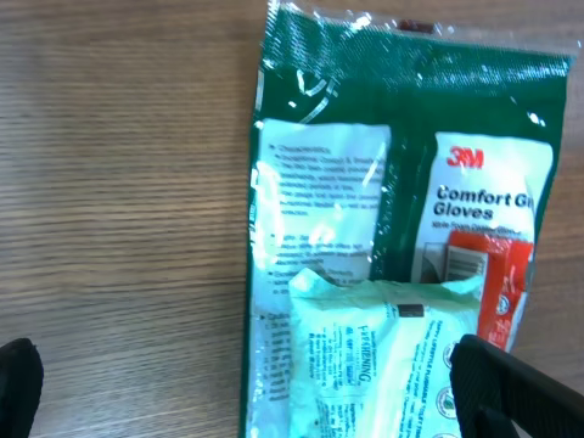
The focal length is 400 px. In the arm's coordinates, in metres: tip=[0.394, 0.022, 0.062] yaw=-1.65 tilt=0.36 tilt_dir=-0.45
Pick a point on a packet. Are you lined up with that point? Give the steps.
Packet: pixel (380, 330)
Spot straight below the gripper: (220, 277)
Error right in the picture ~ 0.056 m
Error up in the picture ~ -0.012 m
Picture right, in the arm's axes = (cos(yaw), sin(yaw)) = (cos(-1.65), sin(-1.65)) = (-0.079, -0.997)
Picture up, in the arm's axes = (-sin(yaw), cos(yaw)) = (0.997, -0.079)
Move = error right * picture right + error up * picture up = 0.056 * (-0.079, -0.997) + (-0.012) * (0.997, -0.079) = (-0.016, -0.055) m
Target = tip + move = (0.394, 0.022) + (-0.016, -0.055) = (0.378, -0.033) m
Length of the move = sqrt((-0.016)**2 + (-0.055)**2) = 0.057 m
Lined up (within 0.02 m)? 0.057 >= 0.02, so no
